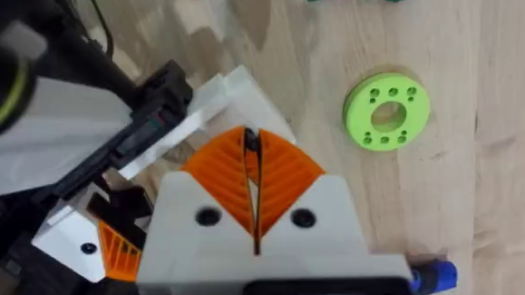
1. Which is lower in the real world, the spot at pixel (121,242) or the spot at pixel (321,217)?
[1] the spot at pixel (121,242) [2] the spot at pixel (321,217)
1
